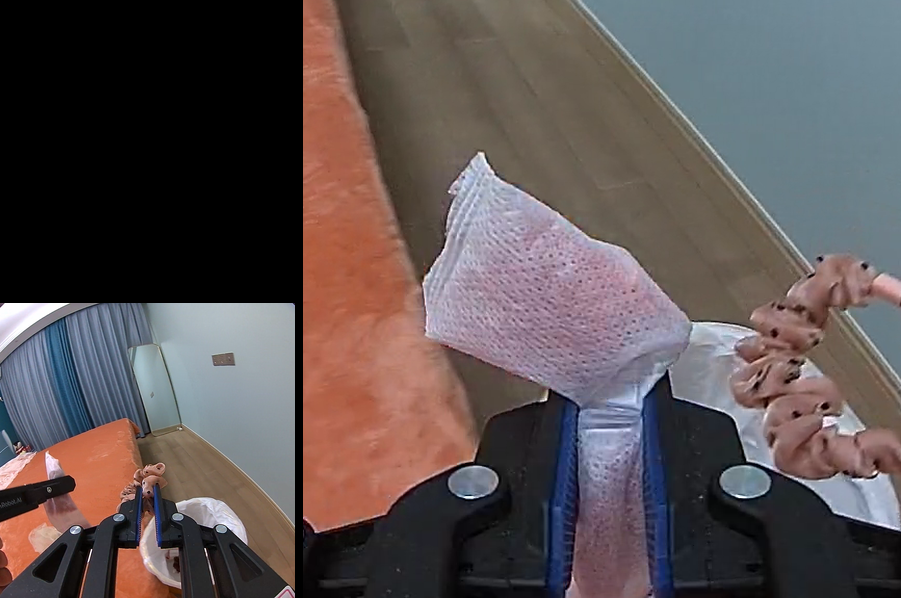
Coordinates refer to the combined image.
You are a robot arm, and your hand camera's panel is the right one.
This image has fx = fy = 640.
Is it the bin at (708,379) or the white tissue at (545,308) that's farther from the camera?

the bin

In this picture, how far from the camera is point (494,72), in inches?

58.4 in

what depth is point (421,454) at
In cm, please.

39.2 cm

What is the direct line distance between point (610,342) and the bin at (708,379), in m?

0.387 m

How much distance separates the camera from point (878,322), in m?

1.088 m

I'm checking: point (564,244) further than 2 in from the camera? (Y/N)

Y

